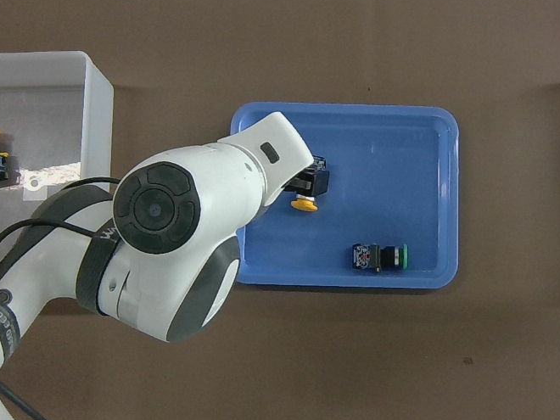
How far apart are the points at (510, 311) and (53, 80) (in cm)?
77.7
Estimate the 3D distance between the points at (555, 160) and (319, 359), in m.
0.47
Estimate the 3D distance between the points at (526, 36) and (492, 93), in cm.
11.3
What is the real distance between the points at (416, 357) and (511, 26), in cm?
53.5
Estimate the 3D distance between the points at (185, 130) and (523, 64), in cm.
53.5
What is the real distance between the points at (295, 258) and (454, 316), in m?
0.25
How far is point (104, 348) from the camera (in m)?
0.84
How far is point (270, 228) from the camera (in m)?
0.87
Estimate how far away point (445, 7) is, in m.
0.93
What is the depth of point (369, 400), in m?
0.85
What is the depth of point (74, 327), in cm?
84.6
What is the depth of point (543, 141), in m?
0.90
